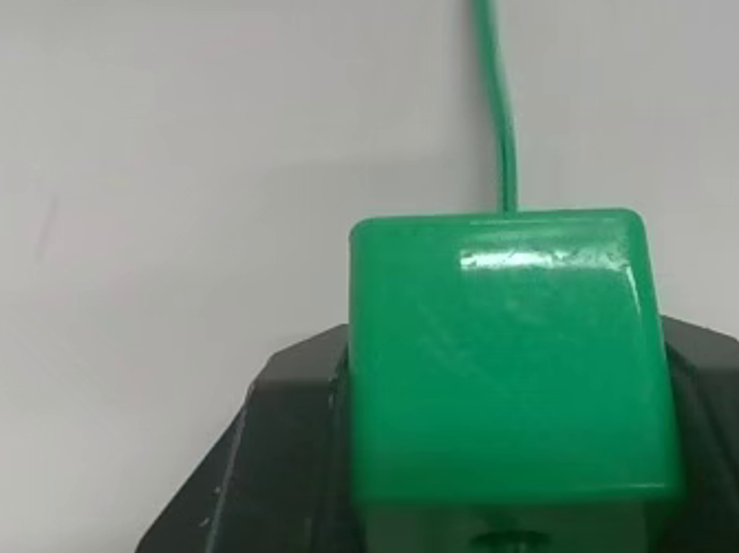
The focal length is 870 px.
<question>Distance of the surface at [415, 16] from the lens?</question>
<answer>11.8 cm or so.</answer>
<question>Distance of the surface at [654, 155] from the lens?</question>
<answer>10.7 cm or so.</answer>
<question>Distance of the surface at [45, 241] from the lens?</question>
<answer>11.6 cm or so.</answer>
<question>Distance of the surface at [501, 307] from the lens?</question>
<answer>7.7 cm or so.</answer>
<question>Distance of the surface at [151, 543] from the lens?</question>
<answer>6.6 cm or so.</answer>
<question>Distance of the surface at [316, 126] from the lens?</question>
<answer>11.5 cm or so.</answer>
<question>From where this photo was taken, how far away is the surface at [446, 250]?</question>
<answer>The camera is 8.0 cm from the surface at [446, 250].</answer>
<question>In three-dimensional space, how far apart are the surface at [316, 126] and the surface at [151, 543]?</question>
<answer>I'd say 6.4 cm.</answer>
